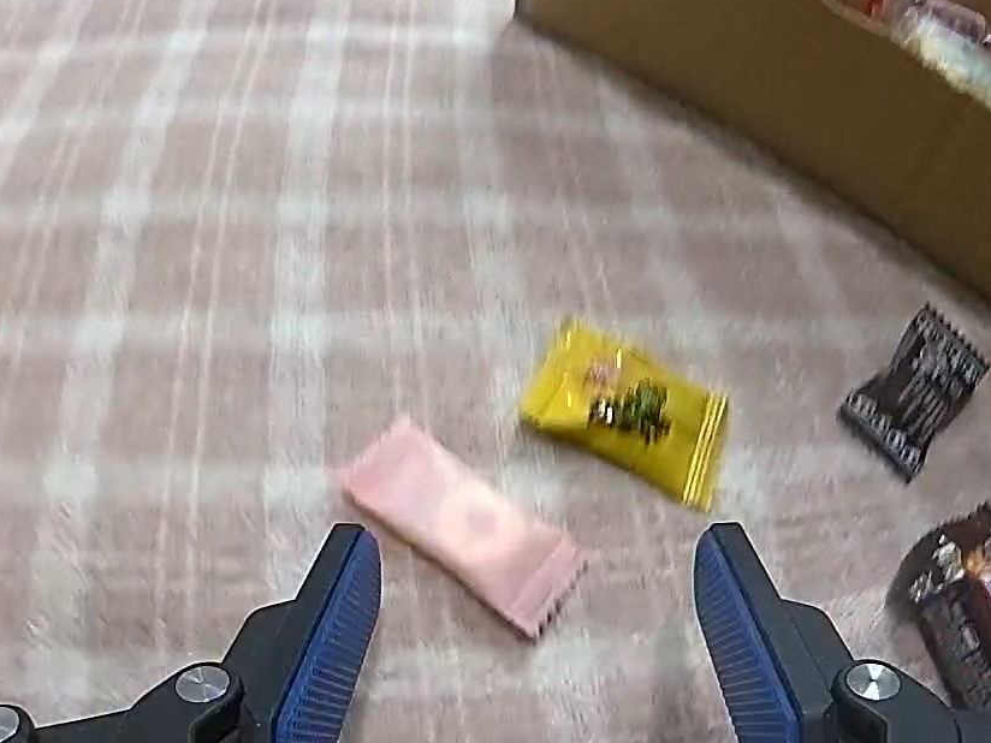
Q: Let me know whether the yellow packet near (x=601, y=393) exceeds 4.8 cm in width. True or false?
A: False
